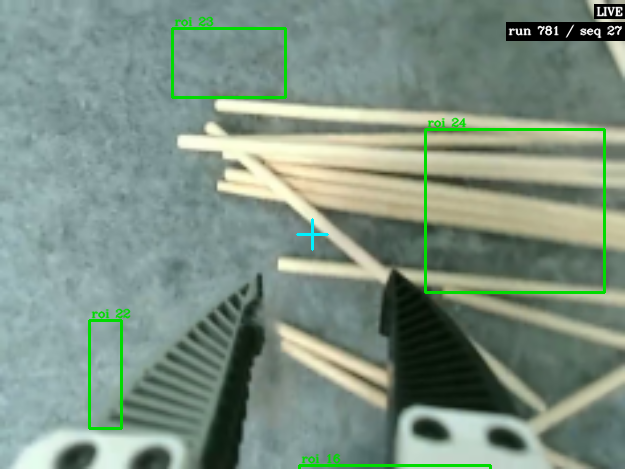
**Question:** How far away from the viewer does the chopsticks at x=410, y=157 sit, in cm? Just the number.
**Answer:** 17.2

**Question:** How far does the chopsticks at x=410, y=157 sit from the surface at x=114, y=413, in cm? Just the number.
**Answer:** 13.3

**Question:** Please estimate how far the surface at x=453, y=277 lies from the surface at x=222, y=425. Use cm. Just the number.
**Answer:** 12.3

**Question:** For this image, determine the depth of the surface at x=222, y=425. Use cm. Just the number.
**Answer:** 8.8

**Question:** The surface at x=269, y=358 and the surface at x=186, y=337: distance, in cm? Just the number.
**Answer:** 9.2

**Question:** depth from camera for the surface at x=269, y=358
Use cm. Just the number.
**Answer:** 19.0

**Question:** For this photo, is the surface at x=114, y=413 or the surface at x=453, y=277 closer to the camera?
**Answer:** surface at x=114, y=413

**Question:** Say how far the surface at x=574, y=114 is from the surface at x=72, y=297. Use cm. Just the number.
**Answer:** 21.6

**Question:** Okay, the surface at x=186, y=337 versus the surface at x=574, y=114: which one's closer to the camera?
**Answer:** surface at x=186, y=337

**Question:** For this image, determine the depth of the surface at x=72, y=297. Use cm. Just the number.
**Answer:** 18.8

